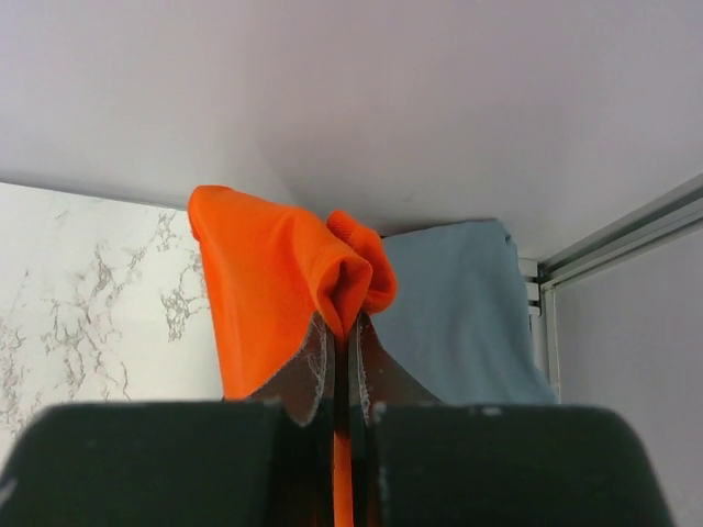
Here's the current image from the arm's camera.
### how far is the point at [548, 83] from the point at [81, 149] in real life
Report lengths in centimetres.
38.4

### Determine the additional camera distance of the point at [386, 149] over the point at [478, 71]. Report lengths in centimetres.
8.6

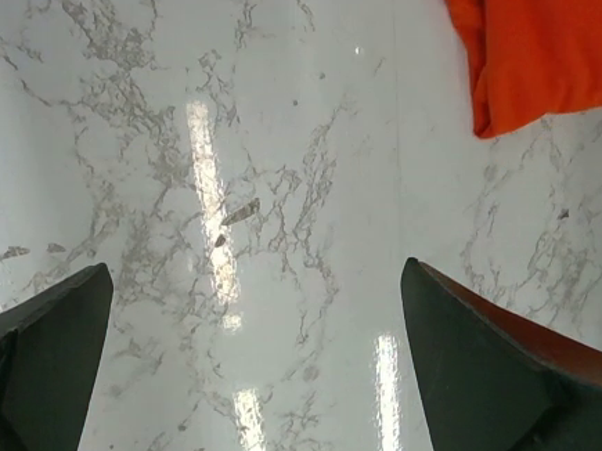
### how far is the point at [191, 183] from the point at [216, 61] in real life
Report lengths in centimetres.
6.8

### Determine the additional camera distance of the point at [482, 251] over the point at [489, 325]. Report lengths in centimetres.
32.8

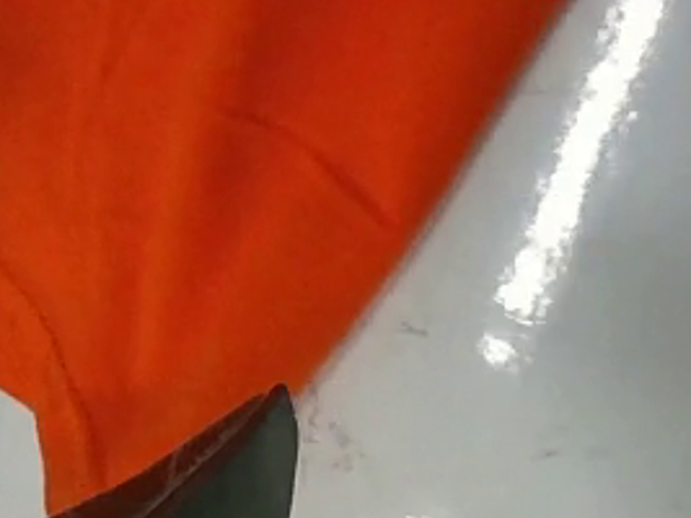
### how far is the point at [539, 265] from the point at [234, 260] in real life
Report lengths in centimetres.
6.8

